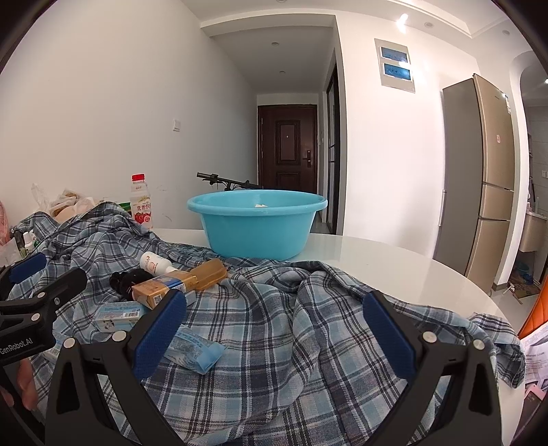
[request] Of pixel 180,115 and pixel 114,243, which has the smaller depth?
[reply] pixel 114,243
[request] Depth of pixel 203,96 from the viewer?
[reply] roughly 1.62 m
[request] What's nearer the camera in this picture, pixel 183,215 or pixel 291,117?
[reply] pixel 183,215
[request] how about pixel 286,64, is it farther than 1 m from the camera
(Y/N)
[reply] Y
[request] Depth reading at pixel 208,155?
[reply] roughly 1.92 m
